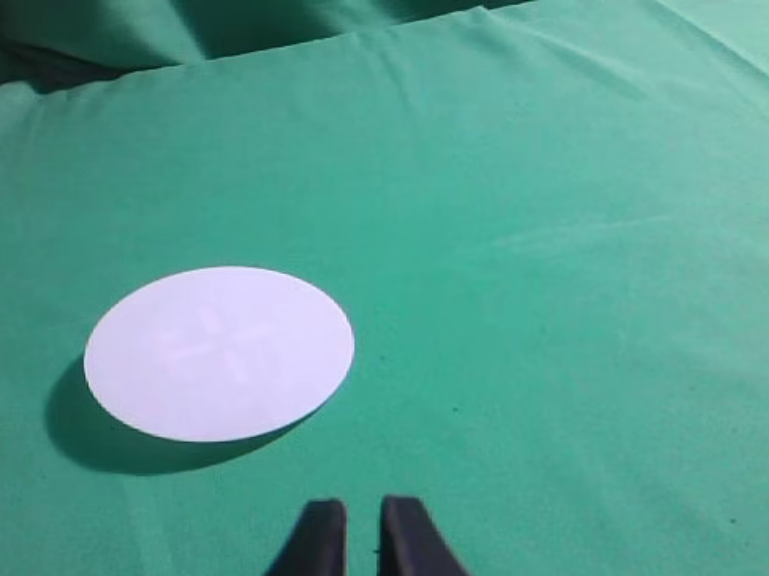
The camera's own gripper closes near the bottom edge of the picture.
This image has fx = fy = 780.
how far forward must the claw go to be level with the plate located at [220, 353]
(Unit: centimetres)
=> 22.0 cm
Sideways move to line up with the plate, please. (Unit: centimetres)
=> Left: 6.2 cm
